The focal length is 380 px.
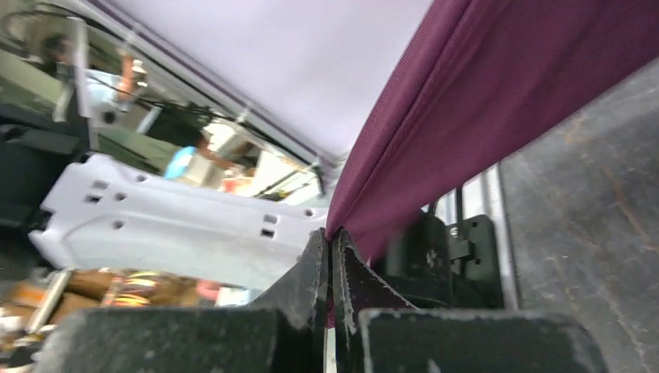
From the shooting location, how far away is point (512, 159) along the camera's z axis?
0.387 meters

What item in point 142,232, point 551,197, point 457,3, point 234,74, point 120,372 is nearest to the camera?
point 120,372

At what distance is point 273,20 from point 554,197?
0.360 metres

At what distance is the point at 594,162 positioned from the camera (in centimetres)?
32.2

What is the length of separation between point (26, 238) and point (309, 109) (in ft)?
1.318

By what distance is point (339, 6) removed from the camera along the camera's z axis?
438mm

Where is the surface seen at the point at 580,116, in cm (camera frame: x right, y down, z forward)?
(23.5, -6.5, 35.2)

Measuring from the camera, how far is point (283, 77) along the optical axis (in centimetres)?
52.1

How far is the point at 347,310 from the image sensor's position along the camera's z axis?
2.94 inches

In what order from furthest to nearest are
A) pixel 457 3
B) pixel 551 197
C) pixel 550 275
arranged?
pixel 551 197, pixel 550 275, pixel 457 3

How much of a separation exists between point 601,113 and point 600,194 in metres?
0.083

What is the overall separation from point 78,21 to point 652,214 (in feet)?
1.860

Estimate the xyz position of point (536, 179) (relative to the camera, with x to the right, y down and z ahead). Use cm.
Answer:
(19.5, -0.7, 35.5)

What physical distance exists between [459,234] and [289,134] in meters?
0.309

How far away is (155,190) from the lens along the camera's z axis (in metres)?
0.231

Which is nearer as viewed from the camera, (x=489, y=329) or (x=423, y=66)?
(x=489, y=329)

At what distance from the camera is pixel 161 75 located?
48.9 cm

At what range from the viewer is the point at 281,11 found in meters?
0.449

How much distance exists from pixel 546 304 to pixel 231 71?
0.452m

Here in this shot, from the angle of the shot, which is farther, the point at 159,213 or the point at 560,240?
the point at 560,240

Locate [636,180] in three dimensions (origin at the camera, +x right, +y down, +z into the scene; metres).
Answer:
(0.239, -0.005, 0.290)

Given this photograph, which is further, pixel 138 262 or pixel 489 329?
pixel 138 262

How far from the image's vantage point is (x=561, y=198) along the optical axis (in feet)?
1.075
